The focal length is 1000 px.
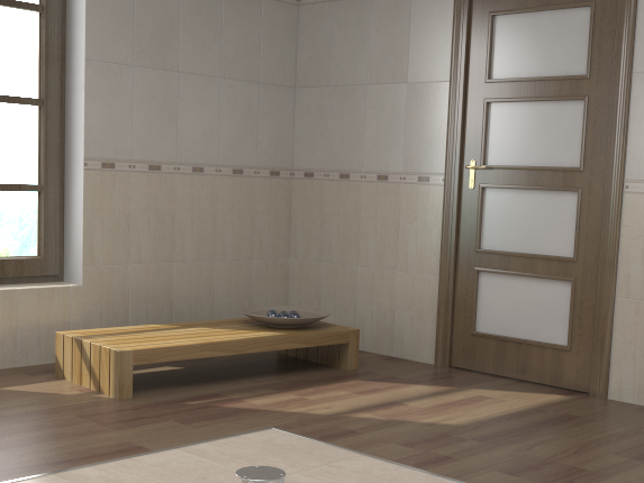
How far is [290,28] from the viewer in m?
6.25

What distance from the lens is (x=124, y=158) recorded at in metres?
5.44

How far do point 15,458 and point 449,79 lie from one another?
314cm

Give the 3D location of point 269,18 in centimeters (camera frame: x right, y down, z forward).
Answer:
(-32, -134, 612)

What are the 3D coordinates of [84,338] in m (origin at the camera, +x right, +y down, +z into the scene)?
(-1.12, 0.46, 4.70)

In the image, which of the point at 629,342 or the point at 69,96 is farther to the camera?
the point at 69,96

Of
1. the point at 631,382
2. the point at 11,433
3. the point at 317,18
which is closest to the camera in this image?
the point at 11,433

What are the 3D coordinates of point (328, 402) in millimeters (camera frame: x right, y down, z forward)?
(31, 736, 4514)

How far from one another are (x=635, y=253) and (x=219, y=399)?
208 cm

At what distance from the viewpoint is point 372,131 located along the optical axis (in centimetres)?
587

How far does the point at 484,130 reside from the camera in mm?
5328

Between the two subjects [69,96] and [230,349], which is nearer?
[230,349]

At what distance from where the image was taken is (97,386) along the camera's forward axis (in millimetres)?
4561

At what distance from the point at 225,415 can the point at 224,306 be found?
1857mm

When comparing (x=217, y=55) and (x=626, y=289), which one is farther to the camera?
(x=217, y=55)

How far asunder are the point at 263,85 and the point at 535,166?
1851 mm

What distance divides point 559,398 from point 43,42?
318cm

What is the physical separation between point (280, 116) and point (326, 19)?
0.64m

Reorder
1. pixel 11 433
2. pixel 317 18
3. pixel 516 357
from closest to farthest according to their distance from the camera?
pixel 11 433, pixel 516 357, pixel 317 18

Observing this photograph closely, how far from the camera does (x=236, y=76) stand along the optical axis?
19.6 feet

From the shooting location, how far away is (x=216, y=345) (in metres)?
4.74

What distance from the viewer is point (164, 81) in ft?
18.4

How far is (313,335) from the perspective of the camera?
513 centimetres
